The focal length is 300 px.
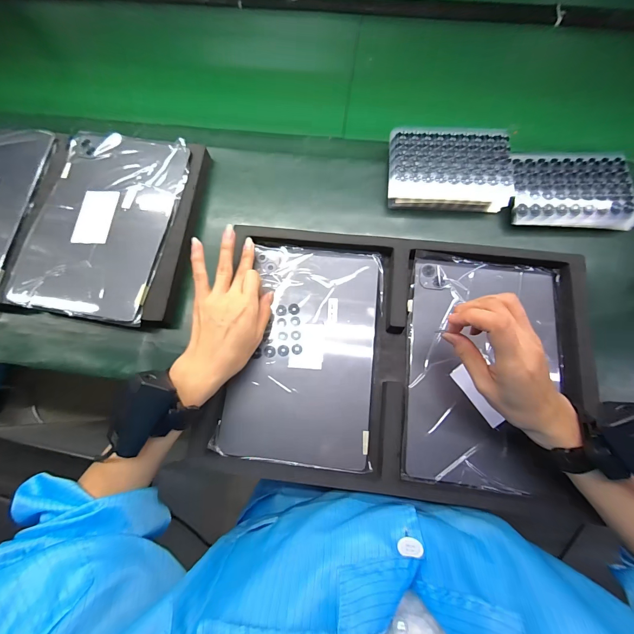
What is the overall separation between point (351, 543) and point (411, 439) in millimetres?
129

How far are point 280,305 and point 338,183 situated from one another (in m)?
0.205

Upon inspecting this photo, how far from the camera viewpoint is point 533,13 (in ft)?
1.732

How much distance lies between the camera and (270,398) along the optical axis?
1.160ft

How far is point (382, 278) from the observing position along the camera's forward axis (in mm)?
385

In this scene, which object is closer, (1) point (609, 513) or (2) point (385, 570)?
(2) point (385, 570)

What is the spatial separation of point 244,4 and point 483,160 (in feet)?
1.795

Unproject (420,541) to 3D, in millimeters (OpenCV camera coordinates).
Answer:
(85, 186, 251)

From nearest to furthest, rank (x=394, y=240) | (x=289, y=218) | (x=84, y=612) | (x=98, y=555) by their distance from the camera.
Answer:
(x=84, y=612), (x=98, y=555), (x=394, y=240), (x=289, y=218)

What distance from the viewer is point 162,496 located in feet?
1.663

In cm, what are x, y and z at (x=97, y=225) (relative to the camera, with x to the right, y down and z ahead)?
(-28.8, -12.1, 39.9)

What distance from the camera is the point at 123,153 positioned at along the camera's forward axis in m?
0.426

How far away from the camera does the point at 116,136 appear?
1.439 feet

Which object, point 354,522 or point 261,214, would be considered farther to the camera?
point 261,214

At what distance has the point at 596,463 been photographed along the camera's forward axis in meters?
0.251

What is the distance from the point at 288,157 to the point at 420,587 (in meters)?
0.510

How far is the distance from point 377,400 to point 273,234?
0.244m

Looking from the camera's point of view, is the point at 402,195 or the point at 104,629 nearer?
the point at 104,629

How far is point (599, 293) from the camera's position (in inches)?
17.02

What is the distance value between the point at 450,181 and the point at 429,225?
57mm

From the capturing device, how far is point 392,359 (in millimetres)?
362

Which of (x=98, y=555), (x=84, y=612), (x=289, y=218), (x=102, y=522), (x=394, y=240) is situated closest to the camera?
(x=84, y=612)

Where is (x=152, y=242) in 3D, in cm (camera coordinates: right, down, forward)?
(-21.2, -9.6, 39.2)
